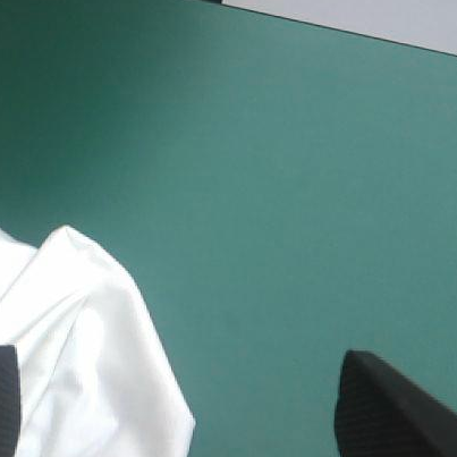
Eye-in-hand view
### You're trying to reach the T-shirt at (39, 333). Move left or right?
Left

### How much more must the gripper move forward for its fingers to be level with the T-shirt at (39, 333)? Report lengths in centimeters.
22.6 centimeters

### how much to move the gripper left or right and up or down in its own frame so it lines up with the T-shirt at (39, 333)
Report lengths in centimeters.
Left: 9.2 centimeters, then down: 11.8 centimeters

